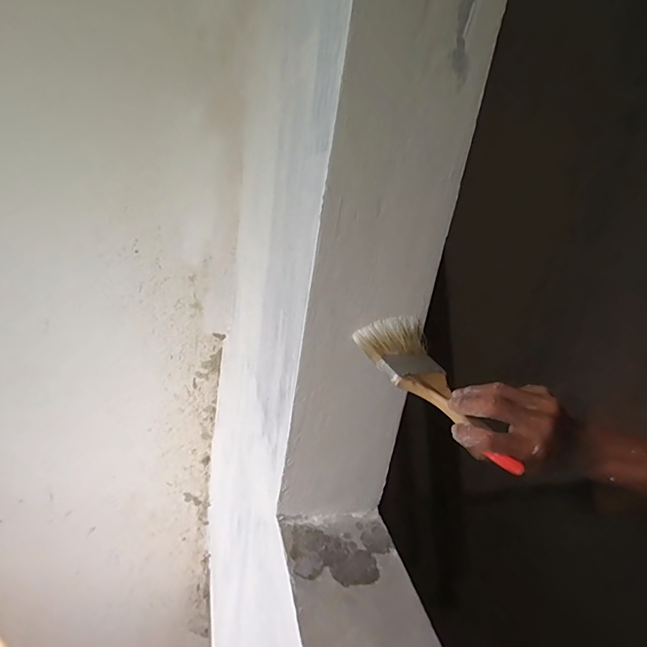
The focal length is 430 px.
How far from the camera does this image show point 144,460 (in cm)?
150.3

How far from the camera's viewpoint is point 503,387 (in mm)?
385

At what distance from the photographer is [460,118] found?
1.386ft

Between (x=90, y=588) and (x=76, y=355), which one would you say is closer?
(x=76, y=355)

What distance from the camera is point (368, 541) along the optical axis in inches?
21.45

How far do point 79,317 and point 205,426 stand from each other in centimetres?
54.4

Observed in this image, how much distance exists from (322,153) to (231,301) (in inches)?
37.88

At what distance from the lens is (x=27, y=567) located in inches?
61.29

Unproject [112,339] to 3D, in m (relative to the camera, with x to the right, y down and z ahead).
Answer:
(-0.660, 0.050, 1.334)

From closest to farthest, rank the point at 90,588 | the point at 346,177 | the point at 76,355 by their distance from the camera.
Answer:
1. the point at 346,177
2. the point at 76,355
3. the point at 90,588

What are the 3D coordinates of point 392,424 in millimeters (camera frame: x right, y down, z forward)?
(90, 131, 551)

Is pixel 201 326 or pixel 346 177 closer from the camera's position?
pixel 346 177

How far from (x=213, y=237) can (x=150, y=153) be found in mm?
273

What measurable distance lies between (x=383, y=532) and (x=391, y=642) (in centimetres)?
13.8

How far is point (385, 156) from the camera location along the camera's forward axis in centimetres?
41.8

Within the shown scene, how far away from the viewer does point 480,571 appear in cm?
153.8

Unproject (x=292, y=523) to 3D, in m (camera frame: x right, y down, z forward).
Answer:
(-0.040, 0.259, 0.551)

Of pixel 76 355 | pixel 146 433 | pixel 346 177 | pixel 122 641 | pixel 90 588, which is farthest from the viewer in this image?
pixel 122 641

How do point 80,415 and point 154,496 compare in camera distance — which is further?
point 154,496

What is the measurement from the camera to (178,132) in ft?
3.773

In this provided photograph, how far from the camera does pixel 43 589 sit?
1.618 meters

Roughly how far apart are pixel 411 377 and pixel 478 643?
155.2cm

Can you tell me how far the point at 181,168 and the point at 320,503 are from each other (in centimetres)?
99.5
